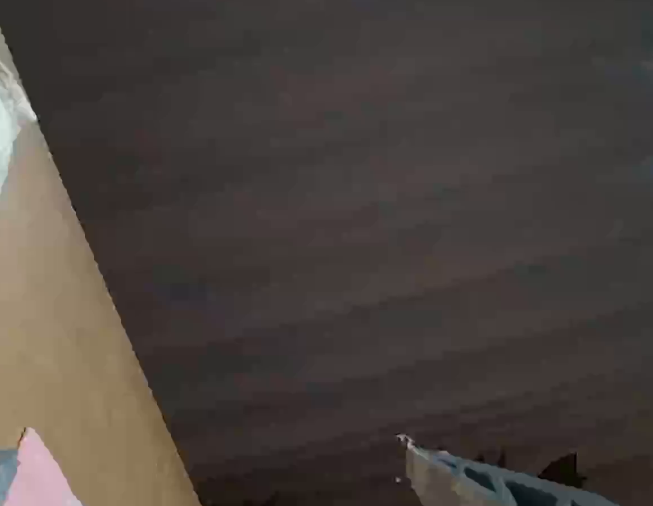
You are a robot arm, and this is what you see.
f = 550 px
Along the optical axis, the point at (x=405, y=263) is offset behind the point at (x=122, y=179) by 0.2 m.
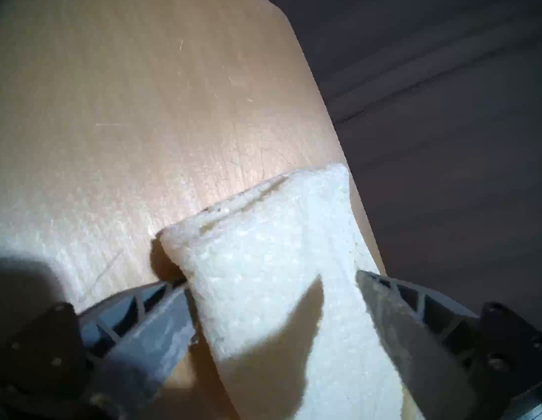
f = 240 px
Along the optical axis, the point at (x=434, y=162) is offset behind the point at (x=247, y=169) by 0.6 m.
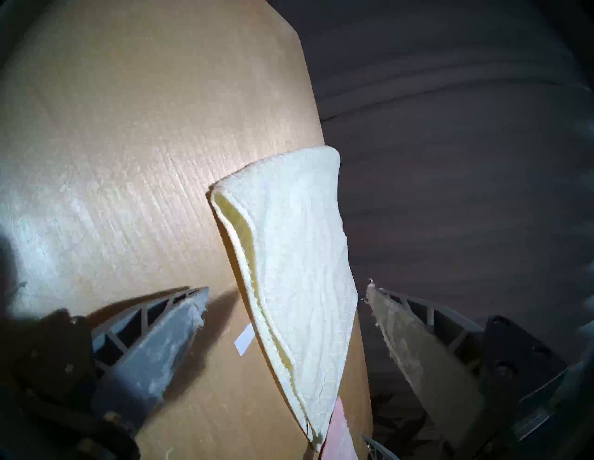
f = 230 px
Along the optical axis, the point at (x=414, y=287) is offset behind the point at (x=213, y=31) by 0.9 m.
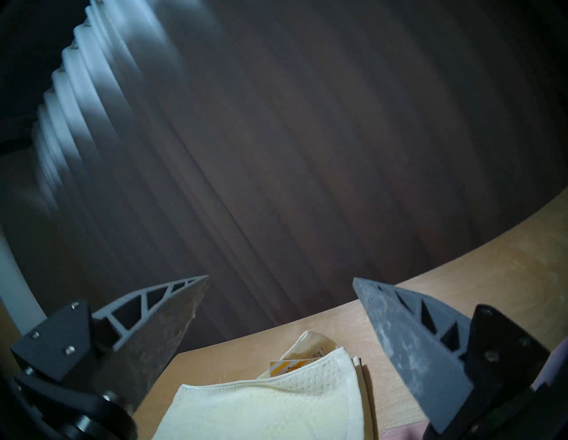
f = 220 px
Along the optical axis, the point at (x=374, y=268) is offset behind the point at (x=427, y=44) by 0.3 m.
